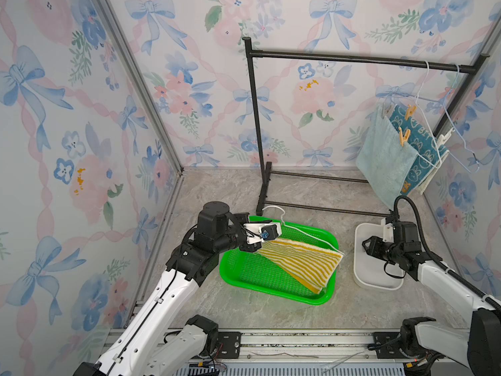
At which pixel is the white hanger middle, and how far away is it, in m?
(429, 126), 0.702 m
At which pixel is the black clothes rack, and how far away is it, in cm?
(263, 175), 110.4 cm
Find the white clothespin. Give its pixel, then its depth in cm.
(442, 138), 75.0 cm
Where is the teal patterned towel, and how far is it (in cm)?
(410, 127), 85.3 cm
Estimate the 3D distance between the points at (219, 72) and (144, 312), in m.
0.814
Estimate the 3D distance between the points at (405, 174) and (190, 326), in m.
0.779
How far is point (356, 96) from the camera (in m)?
0.991
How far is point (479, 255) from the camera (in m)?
0.875
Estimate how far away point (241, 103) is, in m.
1.008
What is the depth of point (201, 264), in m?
0.496
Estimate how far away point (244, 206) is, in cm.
109.7
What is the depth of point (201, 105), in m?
1.012
